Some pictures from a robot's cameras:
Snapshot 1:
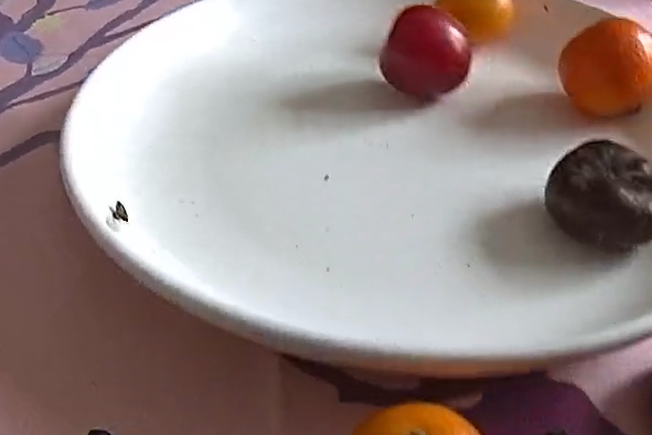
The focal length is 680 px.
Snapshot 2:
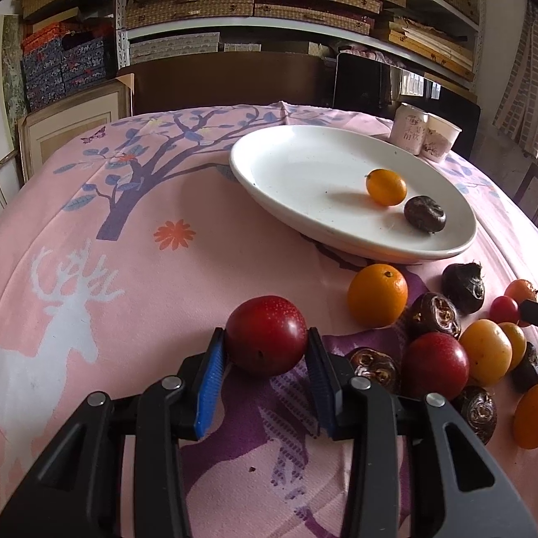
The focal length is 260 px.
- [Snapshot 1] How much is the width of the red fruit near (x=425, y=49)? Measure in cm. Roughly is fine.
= 4
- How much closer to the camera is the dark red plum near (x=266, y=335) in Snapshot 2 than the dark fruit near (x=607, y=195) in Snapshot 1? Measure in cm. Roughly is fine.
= 10
